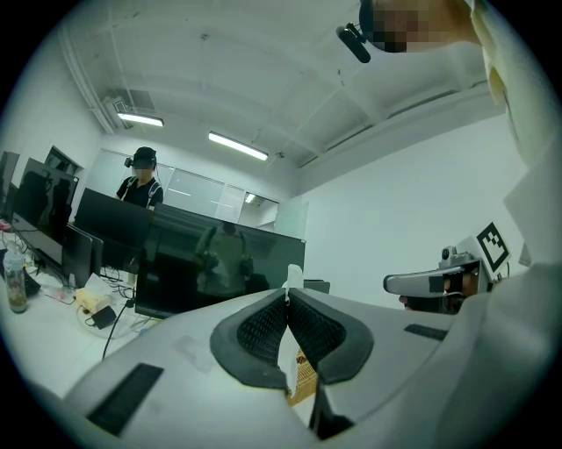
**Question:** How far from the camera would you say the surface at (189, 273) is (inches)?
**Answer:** That's 14 in.

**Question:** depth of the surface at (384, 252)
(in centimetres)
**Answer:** It's about 119 cm away.

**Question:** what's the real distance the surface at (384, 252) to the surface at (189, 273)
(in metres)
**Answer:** Estimated: 1.61 m.

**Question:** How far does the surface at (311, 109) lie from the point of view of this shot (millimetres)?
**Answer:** I'd say 1891 mm.

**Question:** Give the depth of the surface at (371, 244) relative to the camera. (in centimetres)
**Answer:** It's 134 cm away.

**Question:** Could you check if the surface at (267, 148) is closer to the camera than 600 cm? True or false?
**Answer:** True.

